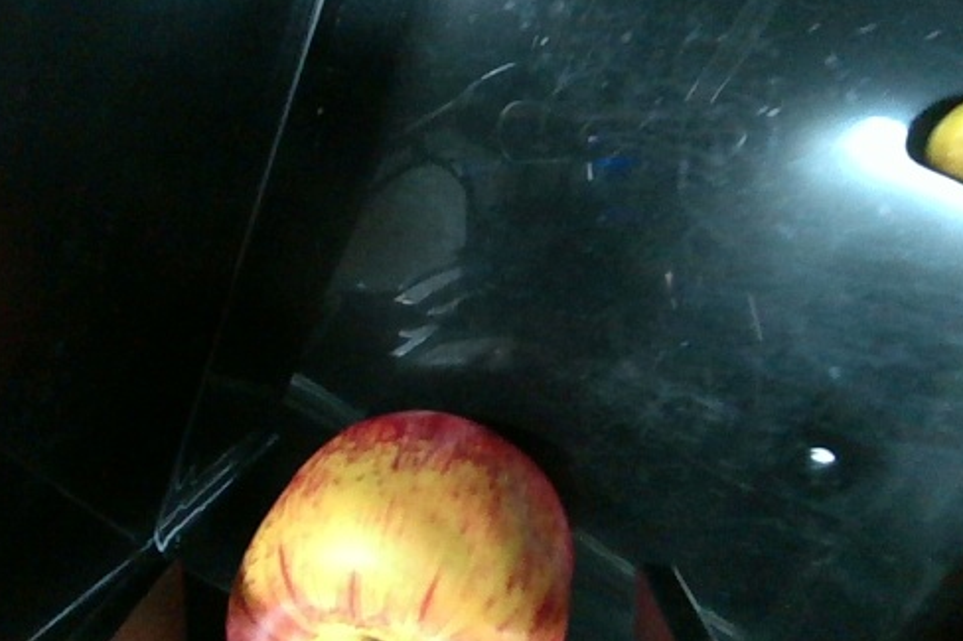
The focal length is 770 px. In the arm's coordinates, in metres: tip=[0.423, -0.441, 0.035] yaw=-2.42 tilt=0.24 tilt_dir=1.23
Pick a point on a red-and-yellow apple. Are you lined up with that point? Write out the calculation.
Red-and-yellow apple: at (401, 624)
Where the gripper would land: (408, 603)
Offset right in the picture ≈ 0.007 m
Offset up in the picture ≈ 0.014 m, ignoring height (the point only appears below the landing spot because of the viewpoint)
Picture right, in the arm's axes = (cos(yaw), sin(yaw)) = (cos(-2.42), sin(-2.42)) = (-0.751, -0.661)
Picture up, in the arm's axes = (-sin(yaw), cos(yaw)) = (0.661, -0.751)
Move = offset right · picture right + offset up · picture up = 0.007 · (-0.751, -0.661) + 0.014 · (0.661, -0.751) = (0.004, -0.015) m
Goal = tip + move = (0.423, -0.441) + (0.004, -0.015) = (0.427, -0.456) m
Distance to move = √(0.004² + (-0.015)²) = 0.016 m
Lined up (within 0.02 m)? 0.016 < 0.02, so yes
